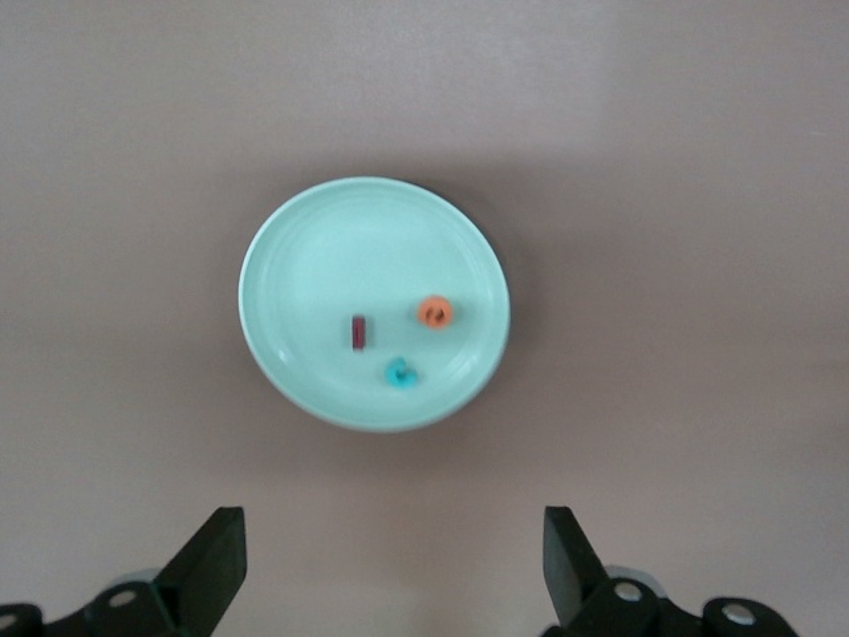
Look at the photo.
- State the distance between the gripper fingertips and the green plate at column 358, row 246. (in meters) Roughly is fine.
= 0.25
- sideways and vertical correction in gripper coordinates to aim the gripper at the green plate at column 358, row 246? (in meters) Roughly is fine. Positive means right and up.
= (-0.04, 0.10)
